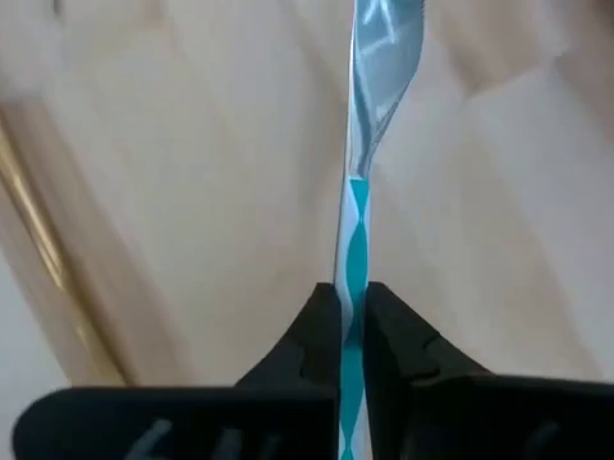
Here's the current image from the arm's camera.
- What's the depth to point (1, 233)? Measure in mm.
- Maybe 152 mm.
- Which is more close to camera, point (192, 24) or point (398, 344)?
- Closer: point (398, 344)
- Would point (330, 84) be more than 120 mm from the camera in this shot?
- yes
- What depth would a depth sensor at the camera report for point (3, 171)? Measure in mm.
- I'd say 153 mm.
- Could you estimate how far point (444, 185) is from the camera? Measure in mm.
- It's roughly 160 mm from the lens.
